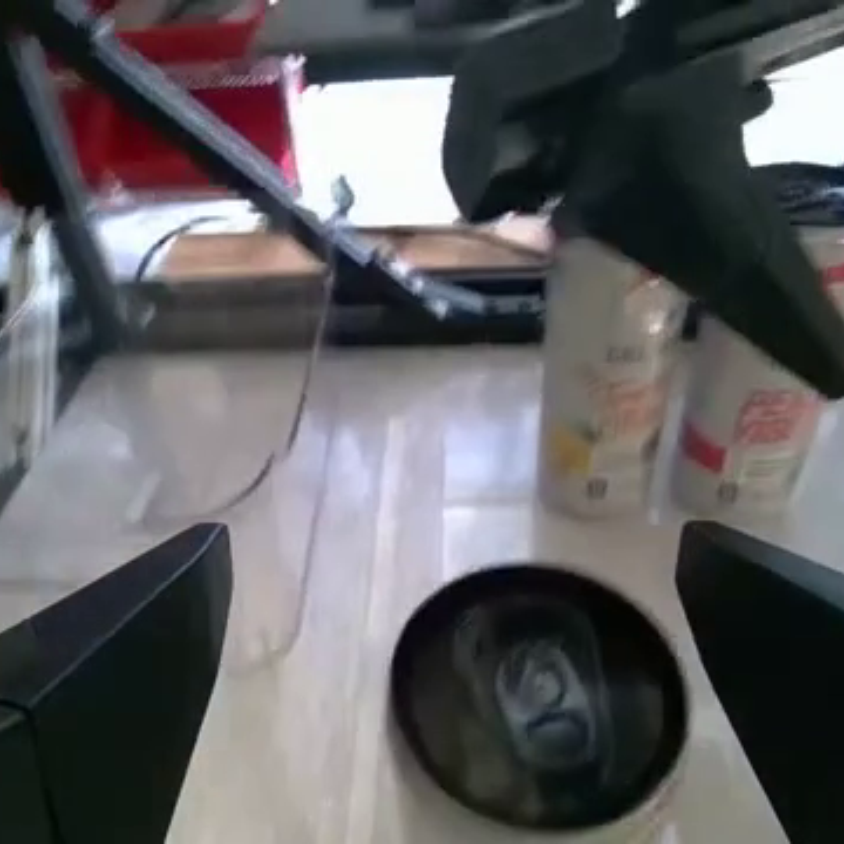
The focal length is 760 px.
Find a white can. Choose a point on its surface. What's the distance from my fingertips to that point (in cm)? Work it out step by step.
Where the fingertips would meet: at (464, 552), depth ≈ 10.9 cm
White can: at (615, 308), depth ≈ 29.2 cm
Forward = object depth - fingertip depth = 29.2 - 10.9 = 18.3 cm
Right of the fingertips ≈ 7.6 cm
Down from the fingertips ≈ -6.3 cm
Straight-line distance = sqrt(forward^2 + right^2 + down^2) = sqrt(18.3^2 + 7.6^2 + (-6.3)^2) = 20.8 cm
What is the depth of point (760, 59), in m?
0.176
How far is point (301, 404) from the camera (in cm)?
45.6
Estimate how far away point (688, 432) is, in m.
0.350
